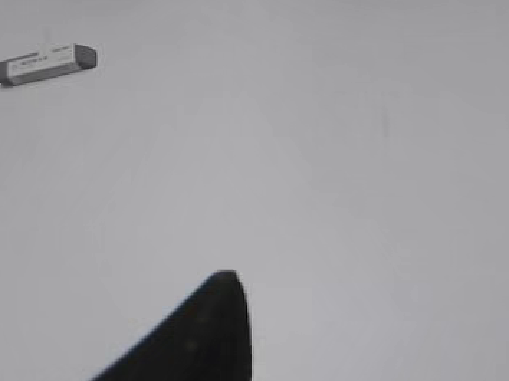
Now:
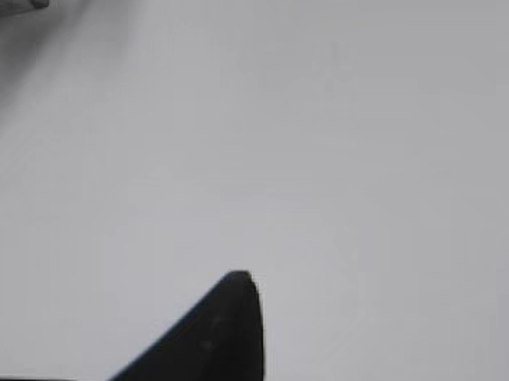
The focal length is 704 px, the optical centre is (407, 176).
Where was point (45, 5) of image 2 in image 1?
[92, 65]
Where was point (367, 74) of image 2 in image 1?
[420, 143]
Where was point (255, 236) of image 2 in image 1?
[307, 324]
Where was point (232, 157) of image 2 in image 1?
[282, 235]
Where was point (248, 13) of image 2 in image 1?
[296, 74]
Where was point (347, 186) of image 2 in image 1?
[401, 269]
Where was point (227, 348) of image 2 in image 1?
on the gripper
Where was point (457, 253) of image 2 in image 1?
out of view
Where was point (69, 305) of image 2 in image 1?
out of view
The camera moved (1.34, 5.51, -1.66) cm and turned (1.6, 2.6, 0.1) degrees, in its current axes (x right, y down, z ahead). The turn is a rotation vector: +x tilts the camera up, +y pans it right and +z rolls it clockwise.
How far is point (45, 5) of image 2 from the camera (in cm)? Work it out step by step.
Same point in image 1: (92, 65)
Lens distortion: small
Corrected for the turn = (92, 65) rotated by (-1.6, -2.6, -0.1) degrees = (54, 83)
Disparity in y = 83 − 5 = 78 px
Pixels from centre = 83 − 176 = -93 px
Depth = (focal length × move down − pixels from centre × move ahead) ÷ disparity = (704 × 5.51 − (-93) × (-1.66)) ÷ 78 = (3879.04 − 154.38) ÷ 78 = 3724.66 ÷ 78 = 47.8 cm
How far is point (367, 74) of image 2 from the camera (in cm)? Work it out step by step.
Same point in image 1: (420, 143)
Lens distortion: small
Corrected for the turn = (420, 143) rotated by (-1.6, -2.6, -0.1) degrees = (388, 163)
Disparity in y = 163 − 74 = 89 px
Pixels from centre = 163 − 176 = -13 px
Depth = (focal length × move down − pixels from centre × move ahead) ÷ disparity = (704 × 5.51 − (-13) × (-1.66)) ÷ 89 = (3879.04 − 21.58) ÷ 89 = 3857.46 ÷ 89 = 43.3 cm
